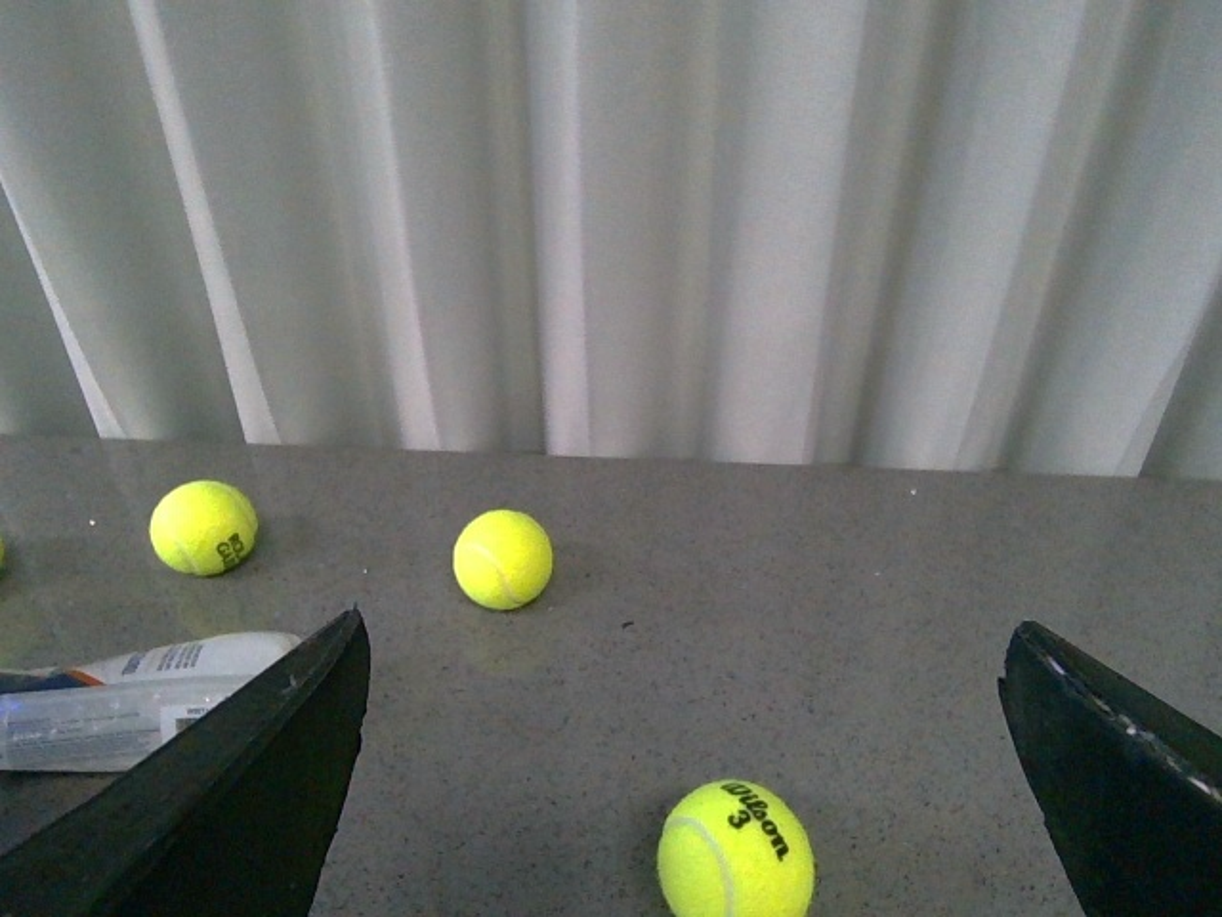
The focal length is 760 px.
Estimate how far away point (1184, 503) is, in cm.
65.1
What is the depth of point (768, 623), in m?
0.51
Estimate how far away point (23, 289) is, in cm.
66.2
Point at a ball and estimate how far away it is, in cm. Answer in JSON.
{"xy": [736, 854], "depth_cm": 30.4}
